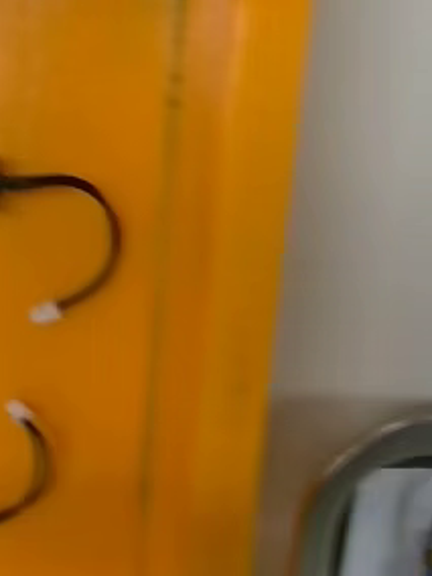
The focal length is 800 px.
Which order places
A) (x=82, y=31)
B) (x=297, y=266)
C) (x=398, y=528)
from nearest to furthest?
(x=82, y=31), (x=297, y=266), (x=398, y=528)

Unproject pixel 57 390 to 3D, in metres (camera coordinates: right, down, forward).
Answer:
(-0.050, 0.032, 0.247)

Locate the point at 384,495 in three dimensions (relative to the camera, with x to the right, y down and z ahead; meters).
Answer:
(0.055, 0.069, 0.269)

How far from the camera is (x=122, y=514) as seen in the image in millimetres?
259

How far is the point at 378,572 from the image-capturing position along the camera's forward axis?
10.84 inches

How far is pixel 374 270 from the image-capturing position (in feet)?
0.84

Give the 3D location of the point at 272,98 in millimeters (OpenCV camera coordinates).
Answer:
(11, -39, 175)

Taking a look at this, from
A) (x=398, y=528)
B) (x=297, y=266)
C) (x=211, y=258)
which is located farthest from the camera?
(x=398, y=528)

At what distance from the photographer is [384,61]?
24.5 centimetres

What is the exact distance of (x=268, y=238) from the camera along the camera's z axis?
181mm

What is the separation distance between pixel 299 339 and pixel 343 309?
0.65 inches

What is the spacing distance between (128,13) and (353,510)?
6.72 inches

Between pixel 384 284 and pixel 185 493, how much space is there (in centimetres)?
10.0

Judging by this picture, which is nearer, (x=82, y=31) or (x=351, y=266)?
(x=82, y=31)

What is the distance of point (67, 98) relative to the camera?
0.23m

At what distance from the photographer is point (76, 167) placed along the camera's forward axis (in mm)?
236

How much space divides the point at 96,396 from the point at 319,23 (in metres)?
0.13

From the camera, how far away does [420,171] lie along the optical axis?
0.25m

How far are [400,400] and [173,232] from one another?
0.09 m

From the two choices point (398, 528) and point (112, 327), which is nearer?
point (112, 327)

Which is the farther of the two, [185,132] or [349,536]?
[349,536]

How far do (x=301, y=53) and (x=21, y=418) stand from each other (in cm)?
13.6

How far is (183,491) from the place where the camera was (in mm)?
200
